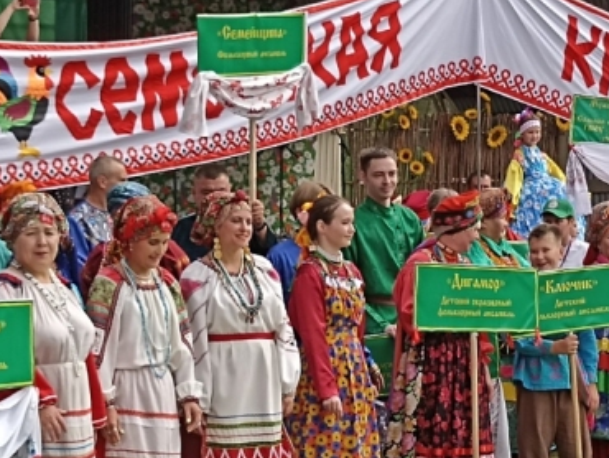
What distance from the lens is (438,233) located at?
6.75 metres

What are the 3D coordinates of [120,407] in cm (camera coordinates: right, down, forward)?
(-62, 60, 554)

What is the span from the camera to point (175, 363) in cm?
567

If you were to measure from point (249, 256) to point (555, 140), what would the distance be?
34.5ft

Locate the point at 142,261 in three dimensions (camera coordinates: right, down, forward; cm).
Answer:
(-56, 11, 562)

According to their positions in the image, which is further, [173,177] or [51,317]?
[173,177]

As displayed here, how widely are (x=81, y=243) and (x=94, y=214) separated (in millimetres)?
173

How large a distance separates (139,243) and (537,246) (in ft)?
6.78

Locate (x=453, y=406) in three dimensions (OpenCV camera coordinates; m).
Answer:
(0.61, 0.73, 6.68)

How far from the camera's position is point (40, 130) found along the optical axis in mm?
7058

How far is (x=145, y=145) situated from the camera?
7342 mm

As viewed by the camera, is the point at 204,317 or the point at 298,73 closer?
the point at 204,317

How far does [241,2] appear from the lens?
60.9 ft

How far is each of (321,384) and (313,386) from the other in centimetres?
4

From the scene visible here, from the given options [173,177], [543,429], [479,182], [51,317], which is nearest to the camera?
[51,317]

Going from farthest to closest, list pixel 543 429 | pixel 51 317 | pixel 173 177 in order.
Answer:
pixel 173 177, pixel 543 429, pixel 51 317

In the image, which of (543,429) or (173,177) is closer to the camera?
(543,429)

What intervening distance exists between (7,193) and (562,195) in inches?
163

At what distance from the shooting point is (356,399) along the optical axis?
6.32m

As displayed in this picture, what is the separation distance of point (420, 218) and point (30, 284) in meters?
3.12

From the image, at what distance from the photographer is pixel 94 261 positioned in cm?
604

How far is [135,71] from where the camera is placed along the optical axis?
7374 millimetres

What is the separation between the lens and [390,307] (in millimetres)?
7327
